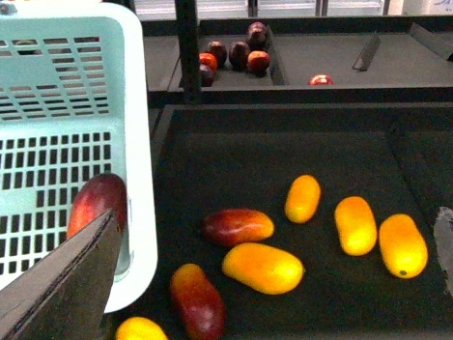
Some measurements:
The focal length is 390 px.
Input: Give the horizontal offset in the image from the fingertips to the basket @ <38, 89>. Answer in cm.
Output: left by 23.9 centimeters
Input: How deep is the basket @ <38, 89> relative to the fingertips, in the gripper's pointing direction? Answer in cm.
Output: 33.1 centimeters
